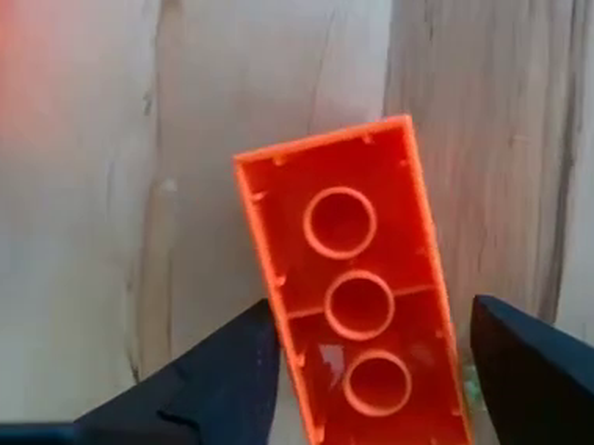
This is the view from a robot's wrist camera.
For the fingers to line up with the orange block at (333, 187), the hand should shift 1 cm to the left.
